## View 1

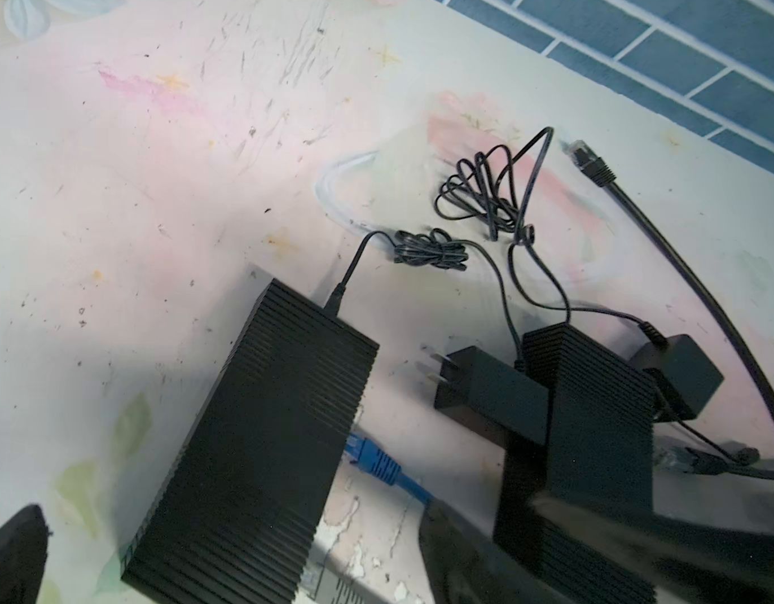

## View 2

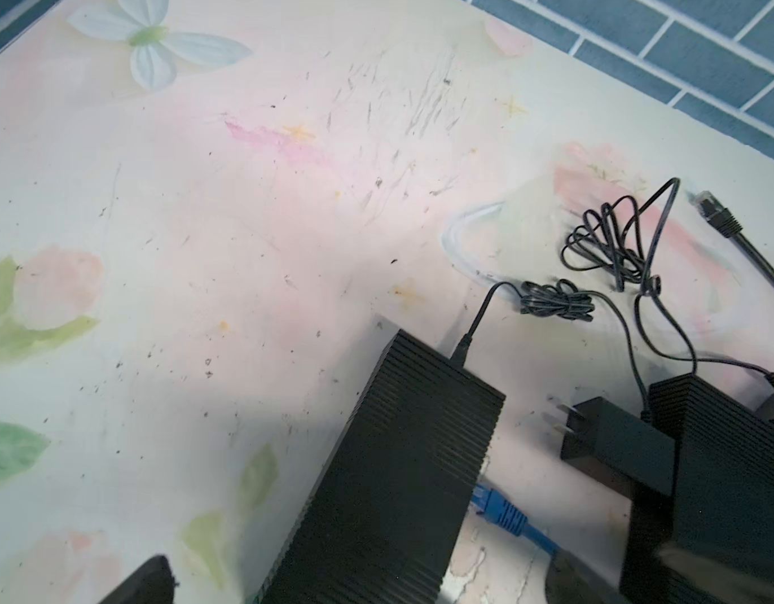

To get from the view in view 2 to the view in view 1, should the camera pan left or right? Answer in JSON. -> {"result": "right"}
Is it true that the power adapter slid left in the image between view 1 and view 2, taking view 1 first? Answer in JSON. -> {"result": "no"}
